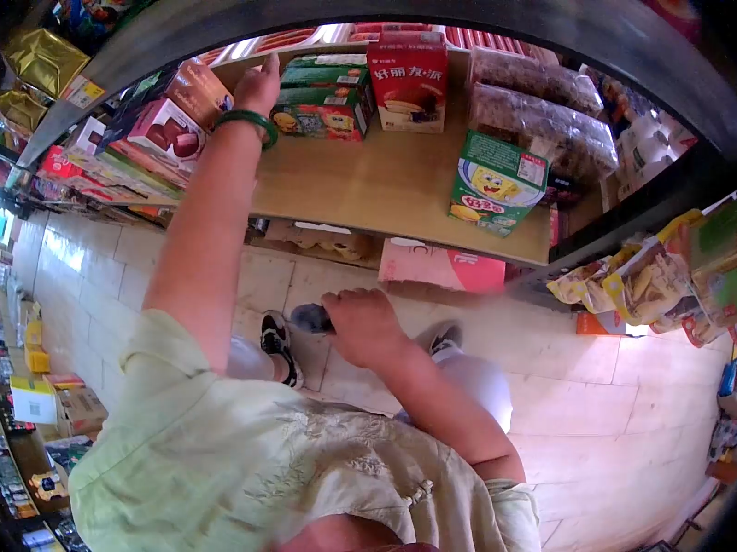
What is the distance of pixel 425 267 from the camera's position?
514mm

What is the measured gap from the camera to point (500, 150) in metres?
0.232

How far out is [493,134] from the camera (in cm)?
24.7

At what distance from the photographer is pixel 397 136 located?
41.5 cm

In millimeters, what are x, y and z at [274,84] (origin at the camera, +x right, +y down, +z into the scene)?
(-113, -238, 277)

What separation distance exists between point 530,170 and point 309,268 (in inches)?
31.14

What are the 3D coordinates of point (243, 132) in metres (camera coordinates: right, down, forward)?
(-0.138, -0.161, 0.265)

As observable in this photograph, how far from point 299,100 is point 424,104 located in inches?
7.24

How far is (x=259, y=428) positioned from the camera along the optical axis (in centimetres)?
20.4

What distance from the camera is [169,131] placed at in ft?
0.781

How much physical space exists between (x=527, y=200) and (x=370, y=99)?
300mm

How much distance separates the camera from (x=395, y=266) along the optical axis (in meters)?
0.527

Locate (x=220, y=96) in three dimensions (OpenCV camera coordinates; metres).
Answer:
(-0.240, -0.298, 0.351)

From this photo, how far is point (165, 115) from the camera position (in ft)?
0.720

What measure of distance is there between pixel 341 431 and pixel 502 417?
23.5 centimetres

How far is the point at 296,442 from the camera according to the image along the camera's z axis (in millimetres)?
218
